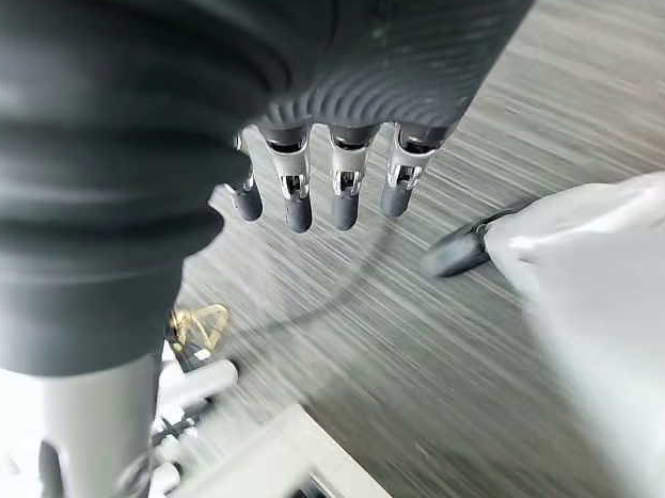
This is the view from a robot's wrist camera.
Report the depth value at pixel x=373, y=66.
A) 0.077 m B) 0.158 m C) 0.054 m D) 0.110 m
A

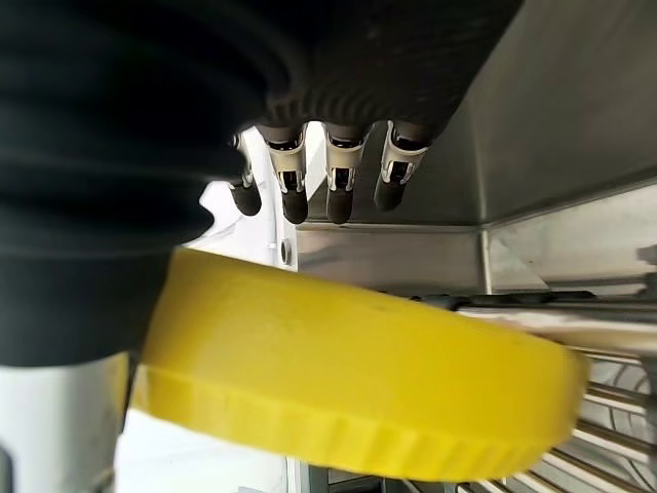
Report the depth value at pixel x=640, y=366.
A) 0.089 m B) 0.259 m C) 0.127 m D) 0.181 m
C

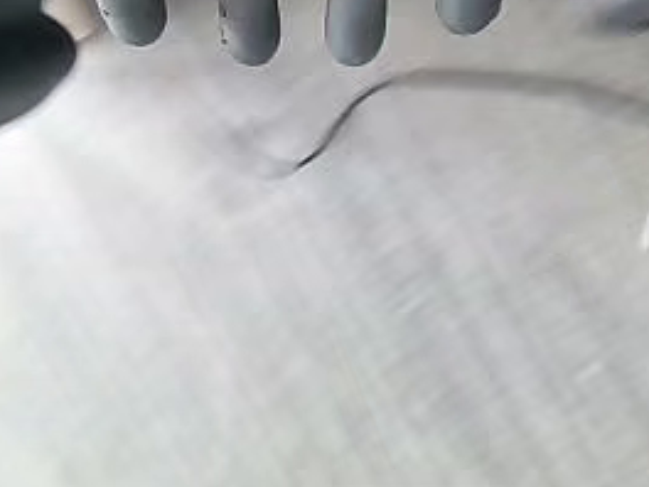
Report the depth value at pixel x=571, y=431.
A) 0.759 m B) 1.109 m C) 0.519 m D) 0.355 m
A

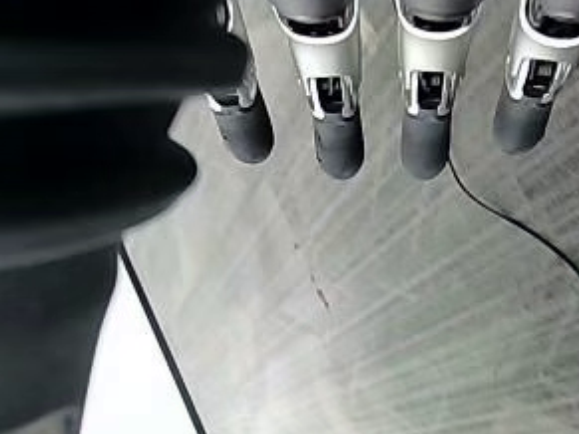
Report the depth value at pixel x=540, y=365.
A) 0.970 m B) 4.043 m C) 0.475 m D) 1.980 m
A

